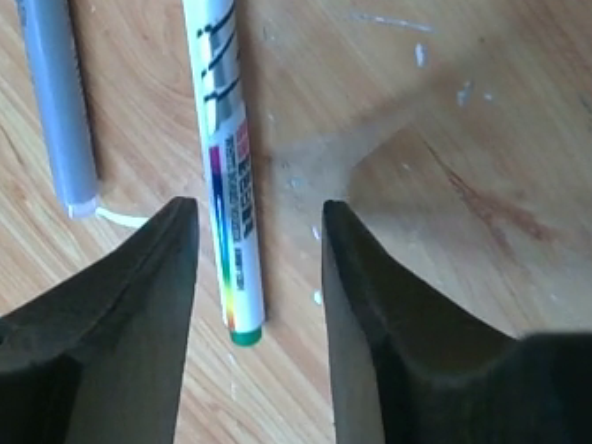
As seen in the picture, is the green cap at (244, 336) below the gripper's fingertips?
Yes.

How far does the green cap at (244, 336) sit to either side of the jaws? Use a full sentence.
The lateral move that lines the hand up with the green cap at (244, 336) is 0.5 cm to the left.

